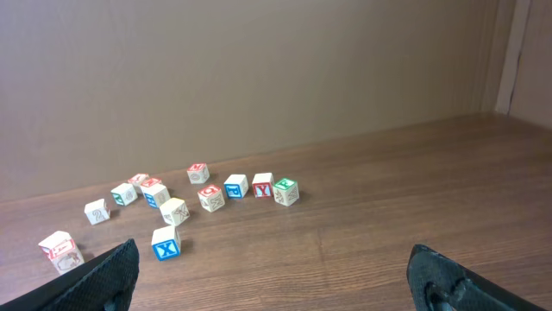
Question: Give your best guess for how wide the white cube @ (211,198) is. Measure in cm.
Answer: about 4.0 centimeters

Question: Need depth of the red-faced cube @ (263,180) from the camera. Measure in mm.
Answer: about 465 millimeters

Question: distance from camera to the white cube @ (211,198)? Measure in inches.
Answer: about 17.8 inches

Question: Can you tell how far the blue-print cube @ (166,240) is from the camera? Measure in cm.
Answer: about 36.5 centimeters

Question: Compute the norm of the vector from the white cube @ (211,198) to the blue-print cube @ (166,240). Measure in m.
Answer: about 0.106 meters

